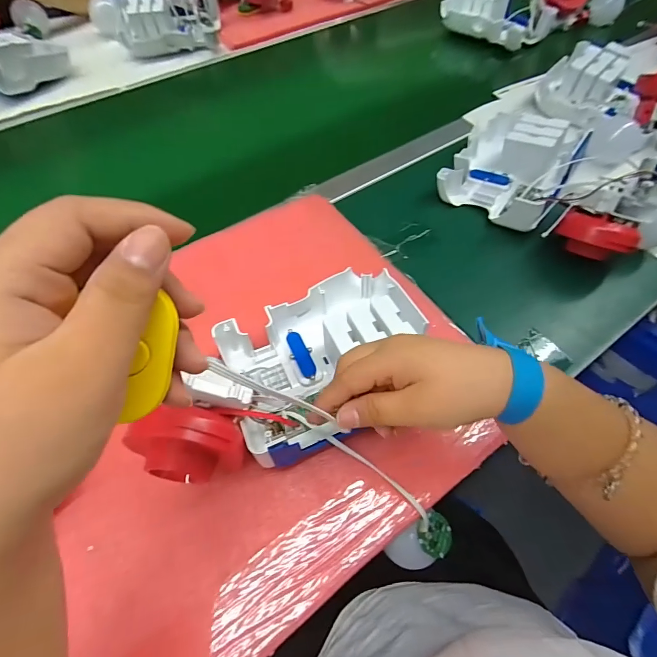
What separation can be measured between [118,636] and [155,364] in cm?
25.1

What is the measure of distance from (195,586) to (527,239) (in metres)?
0.495

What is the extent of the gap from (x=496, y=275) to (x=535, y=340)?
97mm

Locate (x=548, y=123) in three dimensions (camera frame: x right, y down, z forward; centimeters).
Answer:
(29.4, -27.4, 50.9)

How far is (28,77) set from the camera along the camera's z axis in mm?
624

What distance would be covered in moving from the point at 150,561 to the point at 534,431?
0.986ft

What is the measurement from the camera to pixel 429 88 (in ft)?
2.764

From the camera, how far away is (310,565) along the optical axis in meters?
0.294

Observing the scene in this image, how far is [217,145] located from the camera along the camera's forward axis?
0.958 meters

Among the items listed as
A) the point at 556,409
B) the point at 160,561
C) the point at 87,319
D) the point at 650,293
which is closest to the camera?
the point at 87,319

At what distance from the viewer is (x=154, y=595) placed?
280 millimetres

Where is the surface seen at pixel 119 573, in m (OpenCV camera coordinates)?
(-0.157, 0.184, 0.286)

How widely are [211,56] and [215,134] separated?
0.223 m

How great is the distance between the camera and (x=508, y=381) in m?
0.220

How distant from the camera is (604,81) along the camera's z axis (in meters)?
0.574

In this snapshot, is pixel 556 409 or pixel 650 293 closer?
pixel 556 409

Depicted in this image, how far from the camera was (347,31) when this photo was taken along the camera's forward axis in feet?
2.998

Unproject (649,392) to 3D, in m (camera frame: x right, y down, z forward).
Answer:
(0.591, 0.118, 0.701)

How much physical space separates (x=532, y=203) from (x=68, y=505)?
1.803ft

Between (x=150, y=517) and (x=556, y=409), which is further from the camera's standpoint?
(x=150, y=517)

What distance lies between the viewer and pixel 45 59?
643 mm

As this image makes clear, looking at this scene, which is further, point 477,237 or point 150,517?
point 477,237

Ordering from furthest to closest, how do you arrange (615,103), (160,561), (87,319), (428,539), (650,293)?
1. (615,103)
2. (650,293)
3. (428,539)
4. (160,561)
5. (87,319)
